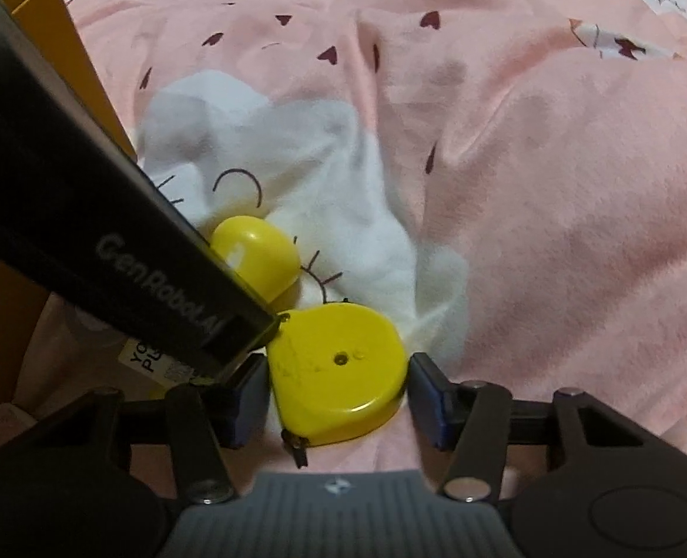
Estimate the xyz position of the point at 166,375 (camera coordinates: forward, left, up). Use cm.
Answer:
(15.6, 6.7, -3.7)

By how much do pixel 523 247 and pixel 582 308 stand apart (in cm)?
2.8

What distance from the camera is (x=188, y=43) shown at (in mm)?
214

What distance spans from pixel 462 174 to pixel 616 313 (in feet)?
0.252

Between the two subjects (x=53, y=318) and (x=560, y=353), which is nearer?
(x=560, y=353)

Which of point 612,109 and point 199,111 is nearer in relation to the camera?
point 612,109

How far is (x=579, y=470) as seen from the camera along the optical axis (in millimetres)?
58

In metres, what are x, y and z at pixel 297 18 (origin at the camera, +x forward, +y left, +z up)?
(0.259, 0.031, 0.174)

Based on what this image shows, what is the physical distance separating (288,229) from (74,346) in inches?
4.25

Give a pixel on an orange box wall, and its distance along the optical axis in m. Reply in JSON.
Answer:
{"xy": [53, 40], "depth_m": 0.133}

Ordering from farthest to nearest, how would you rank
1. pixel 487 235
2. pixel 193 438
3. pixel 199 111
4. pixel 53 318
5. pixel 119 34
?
pixel 119 34
pixel 199 111
pixel 53 318
pixel 487 235
pixel 193 438

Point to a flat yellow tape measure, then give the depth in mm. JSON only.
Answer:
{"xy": [338, 363], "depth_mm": 140}

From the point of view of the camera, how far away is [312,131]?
189 millimetres

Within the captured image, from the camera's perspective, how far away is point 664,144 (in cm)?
10.5

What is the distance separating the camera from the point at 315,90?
0.191 metres

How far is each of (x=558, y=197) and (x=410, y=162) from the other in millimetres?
71

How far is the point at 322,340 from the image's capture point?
14.4 cm

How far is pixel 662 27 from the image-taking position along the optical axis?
0.244m

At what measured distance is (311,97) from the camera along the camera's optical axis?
0.190 metres
